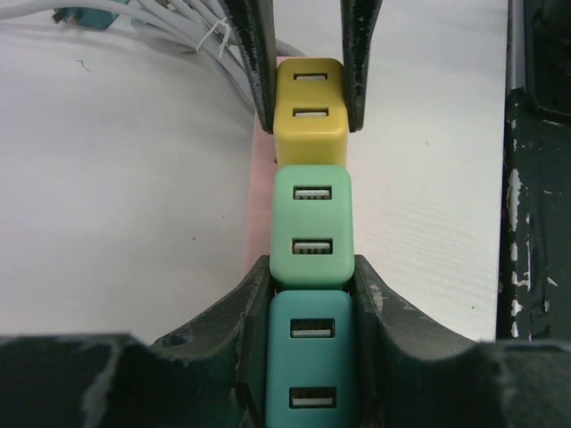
camera depth of the dark teal plug at 309,357 = 10.5 centimetres
distance from camera to the spot at pixel 524,20 = 30.9 centimetres
nearer the camera, the light green plug at 310,227 or the spot at pixel 45,57 = the light green plug at 310,227
the spot at pixel 365,31 depth estimate = 11.4 centimetres
distant one of the spot at pixel 345,250, the spot at pixel 293,34 = the spot at pixel 293,34
